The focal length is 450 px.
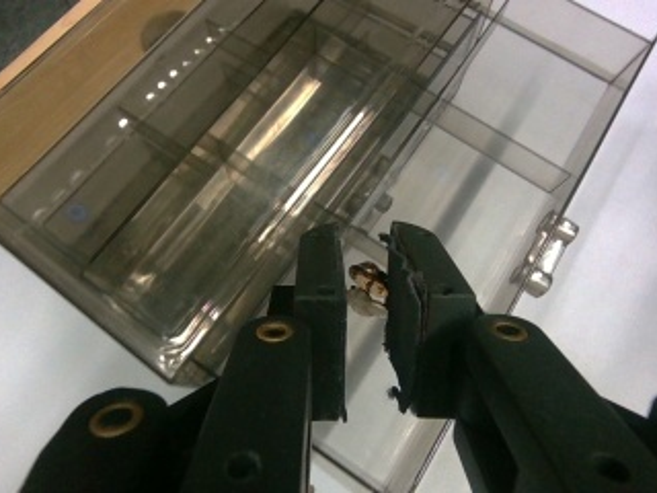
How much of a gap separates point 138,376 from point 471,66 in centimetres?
28.7

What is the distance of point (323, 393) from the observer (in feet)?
0.271

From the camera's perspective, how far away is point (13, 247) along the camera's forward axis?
15.1cm

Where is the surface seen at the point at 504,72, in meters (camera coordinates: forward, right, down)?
(0.306, 0.120, -0.119)

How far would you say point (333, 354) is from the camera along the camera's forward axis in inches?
3.18

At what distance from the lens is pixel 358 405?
0.233 m

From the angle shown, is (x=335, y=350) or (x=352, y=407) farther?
(x=352, y=407)

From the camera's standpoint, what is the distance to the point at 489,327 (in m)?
0.074

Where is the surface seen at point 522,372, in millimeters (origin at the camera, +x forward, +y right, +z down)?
(63, 27, 18)

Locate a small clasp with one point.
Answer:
[545,255]

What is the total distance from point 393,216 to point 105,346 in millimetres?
179

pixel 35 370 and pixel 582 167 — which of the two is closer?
pixel 582 167

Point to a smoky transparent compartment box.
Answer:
(196, 163)

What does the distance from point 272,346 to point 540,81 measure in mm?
307

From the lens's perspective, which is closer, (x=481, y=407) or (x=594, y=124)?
(x=481, y=407)

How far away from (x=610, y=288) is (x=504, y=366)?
23.4 centimetres

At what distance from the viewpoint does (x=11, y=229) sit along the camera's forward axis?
15.3 cm

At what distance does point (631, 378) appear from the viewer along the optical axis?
0.239m

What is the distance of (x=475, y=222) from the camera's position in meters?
0.268
